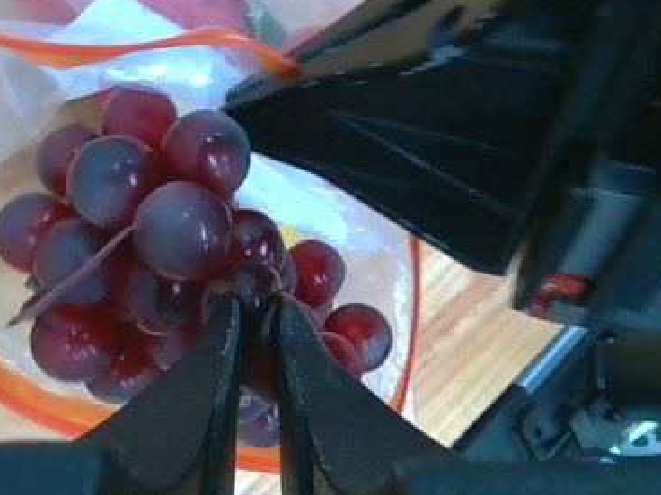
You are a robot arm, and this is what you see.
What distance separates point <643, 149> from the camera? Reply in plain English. I'd say 11.6 cm.
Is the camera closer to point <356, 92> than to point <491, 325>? Yes
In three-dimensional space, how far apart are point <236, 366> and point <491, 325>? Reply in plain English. Straight line: 38.1 cm.
